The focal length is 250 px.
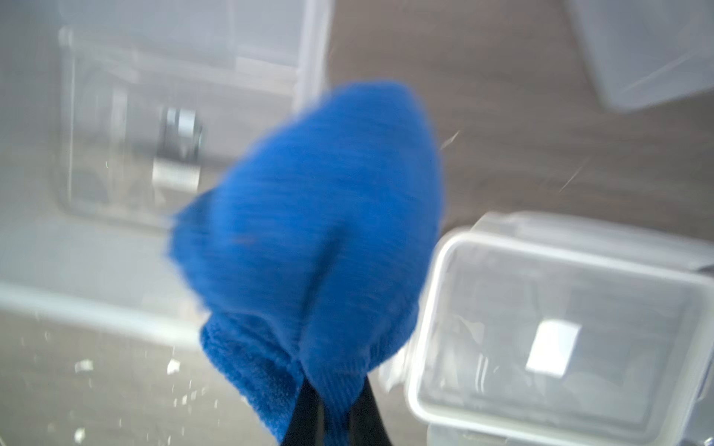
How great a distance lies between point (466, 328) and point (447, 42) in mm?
191

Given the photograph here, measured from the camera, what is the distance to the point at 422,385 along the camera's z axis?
0.630 feet

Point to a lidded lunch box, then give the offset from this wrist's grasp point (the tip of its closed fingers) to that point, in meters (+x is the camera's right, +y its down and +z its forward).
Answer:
(560, 327), offset (0.158, 0.020, 0.089)

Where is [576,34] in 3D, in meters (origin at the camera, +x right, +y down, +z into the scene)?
(0.154, -0.119, 0.167)

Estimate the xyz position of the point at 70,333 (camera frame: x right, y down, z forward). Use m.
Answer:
(-0.228, 0.084, 0.207)

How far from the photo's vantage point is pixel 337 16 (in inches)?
6.82

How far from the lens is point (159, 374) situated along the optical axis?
206mm

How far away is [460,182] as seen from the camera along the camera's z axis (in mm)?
180

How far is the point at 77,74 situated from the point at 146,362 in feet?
0.703

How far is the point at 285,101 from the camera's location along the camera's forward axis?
180mm

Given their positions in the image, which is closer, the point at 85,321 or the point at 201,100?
the point at 201,100

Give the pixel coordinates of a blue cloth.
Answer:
(309,231)

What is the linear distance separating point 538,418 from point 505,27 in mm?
267

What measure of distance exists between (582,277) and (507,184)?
8.0cm

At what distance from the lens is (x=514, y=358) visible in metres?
0.188

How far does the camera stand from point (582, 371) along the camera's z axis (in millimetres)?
186

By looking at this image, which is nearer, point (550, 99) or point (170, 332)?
point (550, 99)

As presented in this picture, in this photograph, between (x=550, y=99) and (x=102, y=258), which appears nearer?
(x=550, y=99)

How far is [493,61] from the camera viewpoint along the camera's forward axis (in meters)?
0.171
